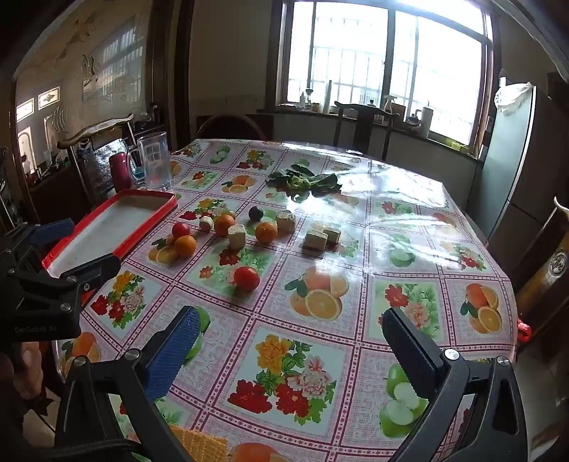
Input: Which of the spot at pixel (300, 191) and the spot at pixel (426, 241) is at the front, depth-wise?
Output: The spot at pixel (426, 241) is closer to the camera.
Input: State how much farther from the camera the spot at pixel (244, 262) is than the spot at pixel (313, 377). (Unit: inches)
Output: Looks like 5.0 inches.
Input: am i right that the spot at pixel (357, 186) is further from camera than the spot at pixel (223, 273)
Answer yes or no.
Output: yes
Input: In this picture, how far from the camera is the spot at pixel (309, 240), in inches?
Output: Roughly 13.3 inches.
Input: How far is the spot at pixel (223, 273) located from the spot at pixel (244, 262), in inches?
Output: 1.5 inches
